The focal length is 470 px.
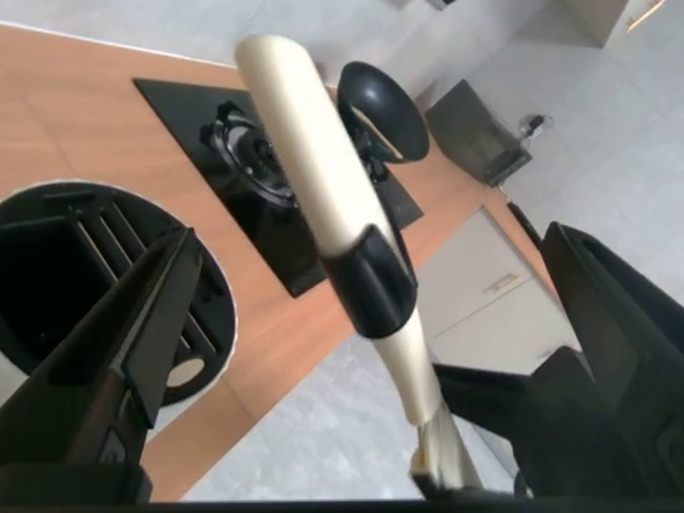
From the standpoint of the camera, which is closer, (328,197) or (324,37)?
(328,197)

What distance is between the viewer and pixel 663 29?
1.76 m

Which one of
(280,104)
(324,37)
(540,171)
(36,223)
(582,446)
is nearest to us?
(280,104)

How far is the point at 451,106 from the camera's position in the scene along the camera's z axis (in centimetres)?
178.5

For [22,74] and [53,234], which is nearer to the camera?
[53,234]

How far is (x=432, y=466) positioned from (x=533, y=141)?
2108 millimetres

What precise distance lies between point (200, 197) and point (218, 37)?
0.38 metres

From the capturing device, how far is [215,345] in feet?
0.86

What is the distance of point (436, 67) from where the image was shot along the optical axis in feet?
5.53

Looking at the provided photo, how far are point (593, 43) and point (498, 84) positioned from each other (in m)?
0.38

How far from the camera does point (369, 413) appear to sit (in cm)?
192.7

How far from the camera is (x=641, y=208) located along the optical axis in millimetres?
1913

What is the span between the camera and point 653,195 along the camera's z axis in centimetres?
188.7

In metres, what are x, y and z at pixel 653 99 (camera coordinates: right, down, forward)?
(1.219, -0.617, 1.815)

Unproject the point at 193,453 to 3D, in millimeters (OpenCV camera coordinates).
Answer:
(-137, 181, 421)

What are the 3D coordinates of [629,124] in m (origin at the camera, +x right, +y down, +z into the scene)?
(1.153, -0.530, 1.863)

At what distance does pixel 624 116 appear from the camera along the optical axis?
1.86 metres

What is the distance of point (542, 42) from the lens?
1.91 m

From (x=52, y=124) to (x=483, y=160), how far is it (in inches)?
62.47

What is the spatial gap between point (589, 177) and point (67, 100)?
195.5cm

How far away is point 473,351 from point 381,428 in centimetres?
51.7

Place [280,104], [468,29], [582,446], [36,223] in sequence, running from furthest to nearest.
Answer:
1. [468,29]
2. [36,223]
3. [582,446]
4. [280,104]

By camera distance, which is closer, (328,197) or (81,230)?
(328,197)
